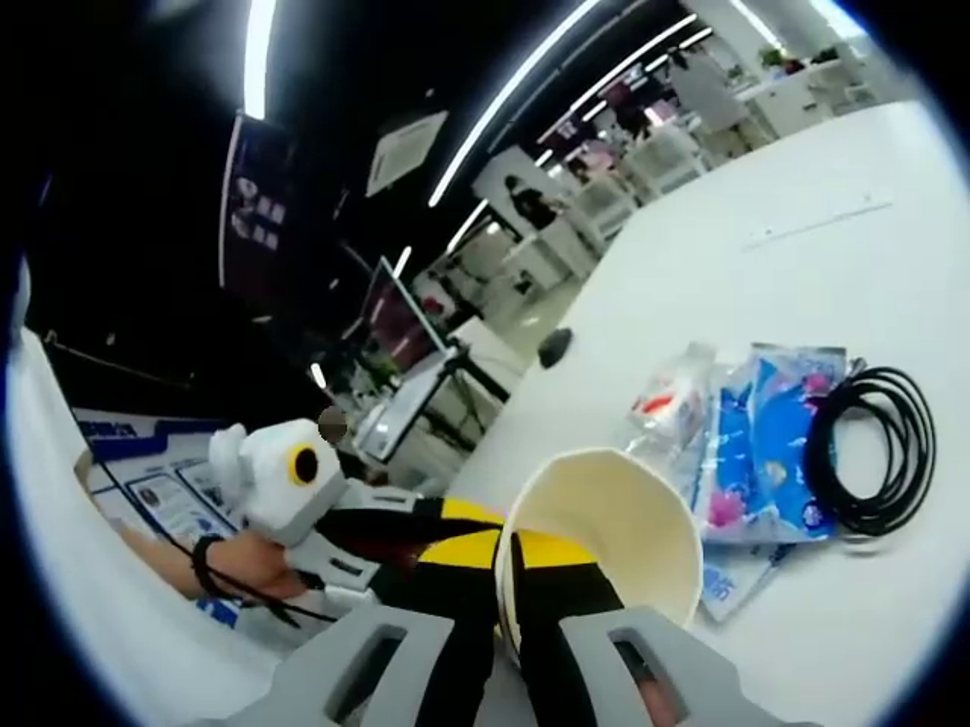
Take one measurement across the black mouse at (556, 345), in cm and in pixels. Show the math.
Real size ≈ 9.0 cm
Endpoints: (540, 362), (571, 330)
Size in pixels = √((571 - 540)² + (362 - 330)²) = 45 px
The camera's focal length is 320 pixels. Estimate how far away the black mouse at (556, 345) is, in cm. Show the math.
Depth = focal length · real size / size in pixels = 320 · 9.0 / 45 = 64.0 cm
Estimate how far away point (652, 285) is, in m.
0.513
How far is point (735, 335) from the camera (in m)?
0.279
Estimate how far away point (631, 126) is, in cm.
204.4
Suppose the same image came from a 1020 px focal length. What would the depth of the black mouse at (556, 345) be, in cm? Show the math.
Depth = focal length · real size / size in pixels = 1020 · 9.0 / 45 = 204.0 cm
